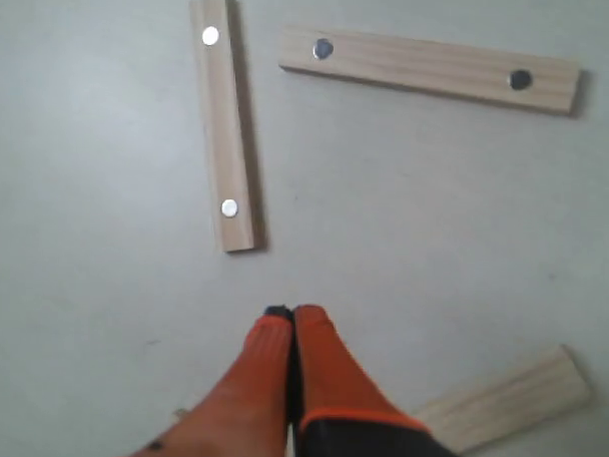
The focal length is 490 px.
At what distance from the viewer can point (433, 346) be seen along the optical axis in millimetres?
187

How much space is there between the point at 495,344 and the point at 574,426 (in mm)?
36

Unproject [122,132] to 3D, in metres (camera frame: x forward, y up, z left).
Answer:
(0.229, 0.045, 0.085)

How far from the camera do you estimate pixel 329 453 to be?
0.063 meters

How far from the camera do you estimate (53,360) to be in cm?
23.8

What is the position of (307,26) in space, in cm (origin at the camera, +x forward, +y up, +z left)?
(20.0, 8.3, -0.1)

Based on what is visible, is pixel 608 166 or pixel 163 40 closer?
pixel 608 166

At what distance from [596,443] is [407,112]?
0.132 metres

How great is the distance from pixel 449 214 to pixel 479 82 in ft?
0.161

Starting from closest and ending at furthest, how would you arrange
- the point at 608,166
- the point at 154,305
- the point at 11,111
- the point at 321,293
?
the point at 608,166 → the point at 321,293 → the point at 154,305 → the point at 11,111

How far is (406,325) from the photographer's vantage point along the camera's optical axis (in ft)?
0.622

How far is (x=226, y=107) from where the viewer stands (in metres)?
0.210

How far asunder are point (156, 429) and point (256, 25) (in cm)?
18.1

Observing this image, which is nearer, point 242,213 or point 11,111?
point 242,213

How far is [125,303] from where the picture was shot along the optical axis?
22.6 cm

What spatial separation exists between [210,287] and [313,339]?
0.405 feet

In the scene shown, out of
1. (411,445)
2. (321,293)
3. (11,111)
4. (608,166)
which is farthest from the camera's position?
(11,111)

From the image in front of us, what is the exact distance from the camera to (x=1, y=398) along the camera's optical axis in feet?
0.811

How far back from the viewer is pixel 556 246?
175mm

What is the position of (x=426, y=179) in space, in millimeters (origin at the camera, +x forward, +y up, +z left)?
(188, 19, -46)

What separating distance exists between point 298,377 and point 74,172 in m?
0.185

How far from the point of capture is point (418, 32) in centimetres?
19.0

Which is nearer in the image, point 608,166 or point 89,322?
point 608,166
